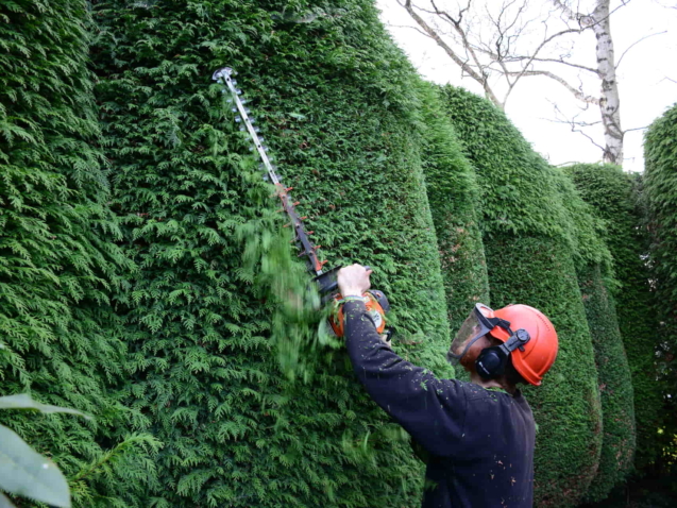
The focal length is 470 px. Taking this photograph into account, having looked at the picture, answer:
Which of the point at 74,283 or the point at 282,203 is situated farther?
the point at 282,203

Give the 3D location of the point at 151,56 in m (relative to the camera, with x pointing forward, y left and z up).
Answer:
(2.57, 1.03, 1.08)

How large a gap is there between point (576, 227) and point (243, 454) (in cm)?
640

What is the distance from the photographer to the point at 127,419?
2.28 metres

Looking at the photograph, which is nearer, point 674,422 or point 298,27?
point 298,27

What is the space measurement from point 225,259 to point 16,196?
38.7 inches

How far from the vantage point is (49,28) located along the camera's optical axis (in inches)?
85.9

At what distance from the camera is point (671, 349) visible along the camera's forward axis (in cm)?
764

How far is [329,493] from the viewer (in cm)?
252

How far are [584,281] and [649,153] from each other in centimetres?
269

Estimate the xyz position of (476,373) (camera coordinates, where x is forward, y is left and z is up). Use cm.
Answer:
(234, -69, -60)

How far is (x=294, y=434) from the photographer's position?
2.53 meters

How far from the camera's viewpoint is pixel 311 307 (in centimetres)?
238

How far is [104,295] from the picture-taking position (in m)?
2.30

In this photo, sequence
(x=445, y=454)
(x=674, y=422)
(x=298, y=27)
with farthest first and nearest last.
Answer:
(x=674, y=422)
(x=298, y=27)
(x=445, y=454)

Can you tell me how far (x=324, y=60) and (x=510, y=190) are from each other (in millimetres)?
3671

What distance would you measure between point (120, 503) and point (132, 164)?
1.67m

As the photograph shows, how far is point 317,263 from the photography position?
2.52m

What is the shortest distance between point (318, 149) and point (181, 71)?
91 cm

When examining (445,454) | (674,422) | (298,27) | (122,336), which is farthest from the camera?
(674,422)

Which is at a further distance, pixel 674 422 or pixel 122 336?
pixel 674 422

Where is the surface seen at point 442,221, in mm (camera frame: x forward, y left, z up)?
(4992, -1109, 345)

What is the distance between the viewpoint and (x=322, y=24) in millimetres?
3033
